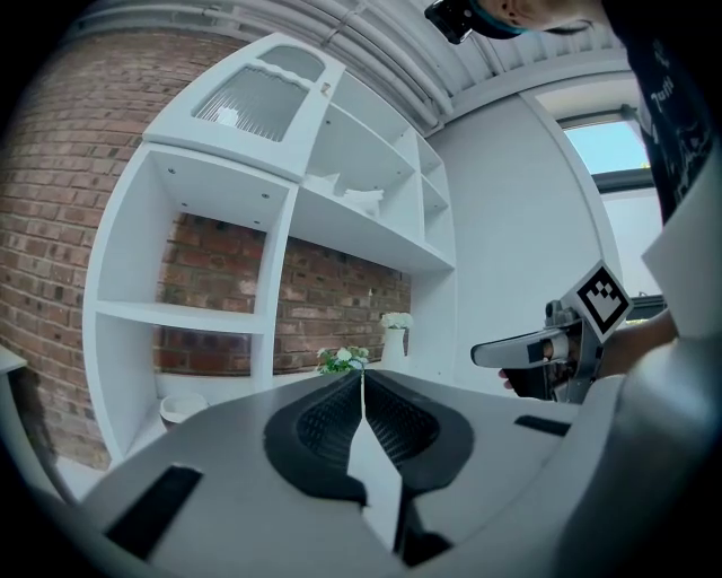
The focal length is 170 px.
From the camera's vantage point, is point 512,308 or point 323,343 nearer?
point 323,343

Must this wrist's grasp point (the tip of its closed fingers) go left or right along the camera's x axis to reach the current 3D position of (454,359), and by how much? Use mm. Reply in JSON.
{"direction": "right", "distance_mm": 385}

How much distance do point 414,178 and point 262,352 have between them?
0.691 m

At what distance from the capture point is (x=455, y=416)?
4.9cm

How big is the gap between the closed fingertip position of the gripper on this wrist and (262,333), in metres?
0.189

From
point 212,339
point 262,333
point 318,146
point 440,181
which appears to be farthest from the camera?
point 440,181

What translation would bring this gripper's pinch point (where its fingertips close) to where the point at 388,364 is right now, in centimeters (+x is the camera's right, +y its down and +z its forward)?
(9.2, 22.1, 46.7)

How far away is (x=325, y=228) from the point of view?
0.437 metres

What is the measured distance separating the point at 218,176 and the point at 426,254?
1.951 ft

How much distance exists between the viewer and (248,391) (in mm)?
343

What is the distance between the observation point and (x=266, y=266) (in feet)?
0.953

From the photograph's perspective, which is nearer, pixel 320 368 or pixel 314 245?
pixel 320 368

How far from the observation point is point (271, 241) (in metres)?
0.307

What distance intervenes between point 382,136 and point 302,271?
74.1 cm

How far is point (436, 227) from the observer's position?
759 mm

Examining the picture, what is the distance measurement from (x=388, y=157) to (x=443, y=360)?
0.834 metres

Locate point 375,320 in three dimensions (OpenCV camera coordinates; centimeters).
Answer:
(6.7, 15.3, 79.5)

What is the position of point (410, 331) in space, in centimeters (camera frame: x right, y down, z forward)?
(24.8, 22.0, 82.4)

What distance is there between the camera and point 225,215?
32.8 cm

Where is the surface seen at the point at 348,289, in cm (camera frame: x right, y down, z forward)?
(-5.4, 0.7, 70.6)

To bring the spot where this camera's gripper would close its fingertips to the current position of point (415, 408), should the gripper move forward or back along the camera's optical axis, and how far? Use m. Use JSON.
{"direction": "back", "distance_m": 0.051}

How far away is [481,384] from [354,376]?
0.743 metres

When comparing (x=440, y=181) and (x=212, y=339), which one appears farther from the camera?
(x=440, y=181)

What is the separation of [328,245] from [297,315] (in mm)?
262

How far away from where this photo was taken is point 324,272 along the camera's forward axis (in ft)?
2.090

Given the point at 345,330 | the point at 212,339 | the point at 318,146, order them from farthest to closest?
the point at 345,330, the point at 318,146, the point at 212,339

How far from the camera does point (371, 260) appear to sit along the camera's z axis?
2.248ft
